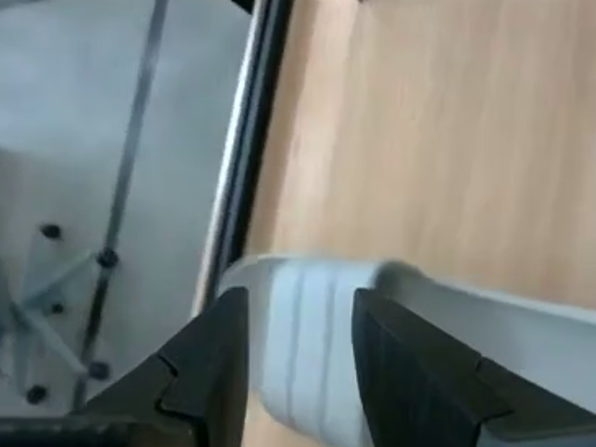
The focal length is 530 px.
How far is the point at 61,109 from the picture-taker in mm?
2212

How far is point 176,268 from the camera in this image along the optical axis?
168.2 cm

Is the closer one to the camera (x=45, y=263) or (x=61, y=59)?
(x=45, y=263)

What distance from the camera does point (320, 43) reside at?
398mm

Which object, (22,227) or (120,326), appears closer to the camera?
(120,326)

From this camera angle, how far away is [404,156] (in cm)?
32.2

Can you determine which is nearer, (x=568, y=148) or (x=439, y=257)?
(x=568, y=148)

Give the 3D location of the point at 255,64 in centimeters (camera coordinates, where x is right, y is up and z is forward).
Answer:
(-3.6, 12.9, 43.2)

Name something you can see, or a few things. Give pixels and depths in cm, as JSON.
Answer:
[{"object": "grey slide", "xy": [570, 355], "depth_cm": 24.0}]

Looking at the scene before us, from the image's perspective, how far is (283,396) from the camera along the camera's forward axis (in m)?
0.284

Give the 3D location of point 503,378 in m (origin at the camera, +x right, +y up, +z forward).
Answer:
(0.026, -0.020, 0.070)

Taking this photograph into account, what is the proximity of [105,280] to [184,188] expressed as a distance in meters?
0.480

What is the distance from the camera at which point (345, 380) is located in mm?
258

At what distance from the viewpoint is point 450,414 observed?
0.212ft

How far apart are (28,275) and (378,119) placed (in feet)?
6.454

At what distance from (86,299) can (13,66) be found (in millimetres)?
1365

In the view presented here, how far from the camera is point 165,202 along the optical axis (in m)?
1.754

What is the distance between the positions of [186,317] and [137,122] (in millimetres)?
754
